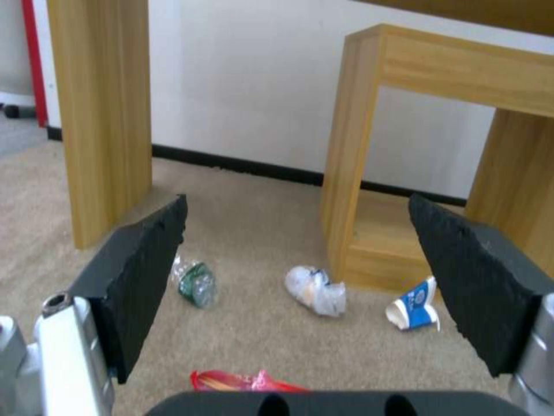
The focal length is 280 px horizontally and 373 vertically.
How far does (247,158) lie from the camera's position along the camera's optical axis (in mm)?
1273

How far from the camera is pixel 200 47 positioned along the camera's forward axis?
1.154 m

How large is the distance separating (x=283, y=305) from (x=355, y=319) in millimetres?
163

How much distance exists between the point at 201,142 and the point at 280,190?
406 millimetres

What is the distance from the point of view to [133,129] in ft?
2.859

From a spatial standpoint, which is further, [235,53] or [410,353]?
[235,53]

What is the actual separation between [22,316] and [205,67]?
90.2 centimetres

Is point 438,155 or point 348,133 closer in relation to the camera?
point 348,133

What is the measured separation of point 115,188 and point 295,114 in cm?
72.9

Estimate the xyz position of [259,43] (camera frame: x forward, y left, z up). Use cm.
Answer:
(114.2, 7.9, 51.0)

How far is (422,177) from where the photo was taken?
1.274 metres

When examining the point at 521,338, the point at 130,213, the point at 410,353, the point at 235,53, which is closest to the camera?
the point at 521,338

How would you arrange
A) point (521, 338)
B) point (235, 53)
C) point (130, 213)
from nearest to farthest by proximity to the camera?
point (521, 338), point (130, 213), point (235, 53)

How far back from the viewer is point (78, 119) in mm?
624

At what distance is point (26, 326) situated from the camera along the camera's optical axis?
50.1cm

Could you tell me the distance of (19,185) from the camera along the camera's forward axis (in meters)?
0.908

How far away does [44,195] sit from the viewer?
34.87 inches

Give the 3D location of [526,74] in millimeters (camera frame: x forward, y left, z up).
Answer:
(568, -502, 208)

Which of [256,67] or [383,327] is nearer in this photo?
[383,327]

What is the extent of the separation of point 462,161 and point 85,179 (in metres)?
1.413

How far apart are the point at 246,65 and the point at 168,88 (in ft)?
1.137

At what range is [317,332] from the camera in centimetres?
59.3

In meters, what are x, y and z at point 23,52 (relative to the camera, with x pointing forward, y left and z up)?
(1.390, 1.272, 0.591)
